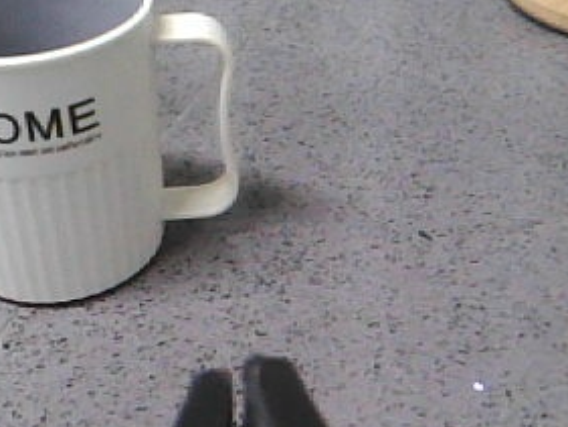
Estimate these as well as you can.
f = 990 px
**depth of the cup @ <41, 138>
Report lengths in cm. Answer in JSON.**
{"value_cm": 29.6}

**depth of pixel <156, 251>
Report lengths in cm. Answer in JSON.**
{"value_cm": 36.0}

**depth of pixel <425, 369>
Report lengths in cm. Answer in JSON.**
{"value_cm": 31.3}

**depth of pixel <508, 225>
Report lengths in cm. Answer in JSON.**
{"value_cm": 37.1}

